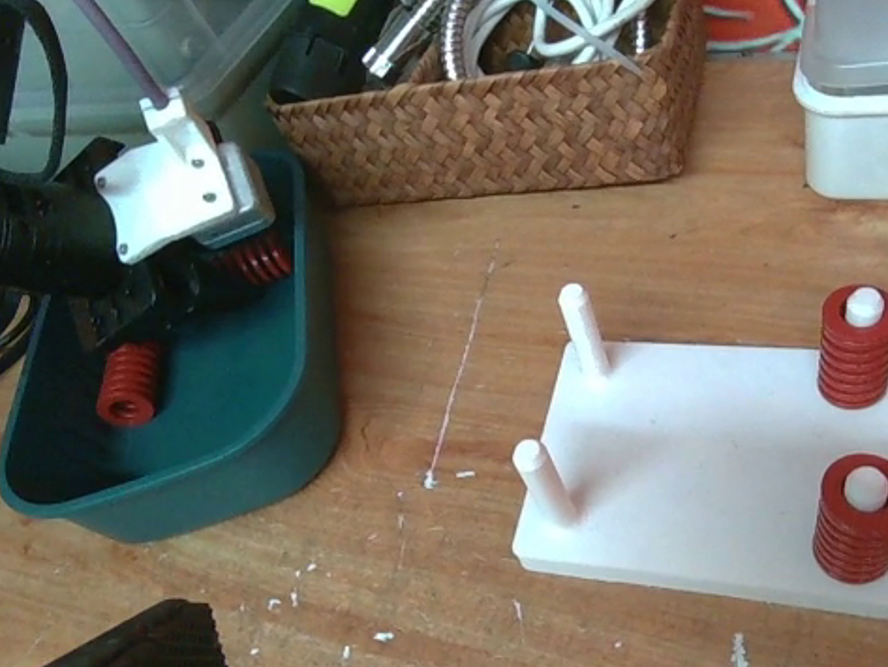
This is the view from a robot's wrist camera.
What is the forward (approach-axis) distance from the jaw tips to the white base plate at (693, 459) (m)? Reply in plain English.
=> The approach depth from the fingertips to the white base plate at (693, 459) is about 0.205 m.
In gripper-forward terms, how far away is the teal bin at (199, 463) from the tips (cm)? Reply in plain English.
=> The approach-axis offset between the TCP and the teal bin at (199, 463) is 19.7 cm.
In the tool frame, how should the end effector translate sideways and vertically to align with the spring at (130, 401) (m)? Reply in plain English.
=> The alignment correction needed for the spring at (130, 401) in the tool frame is 0.253 m to the left and 0.128 m down.
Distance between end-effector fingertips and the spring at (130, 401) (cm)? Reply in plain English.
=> The spring at (130, 401) sits 40.8 cm from the gripper's fingertips.
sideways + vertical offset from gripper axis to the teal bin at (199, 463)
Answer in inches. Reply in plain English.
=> The sideways and vertical offset from the gripper's axis to the teal bin at (199, 463) is 6.4 in to the left and 4.1 in down.
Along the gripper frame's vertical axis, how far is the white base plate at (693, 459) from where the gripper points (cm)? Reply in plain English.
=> The TCP, moving up or down in the gripper frame to center on the white base plate at (693, 459), needs to go 10.6 cm down.
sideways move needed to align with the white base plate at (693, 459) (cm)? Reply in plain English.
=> Compared with the fingertips, the white base plate at (693, 459) sits off to the side by 5.7 cm to the right.
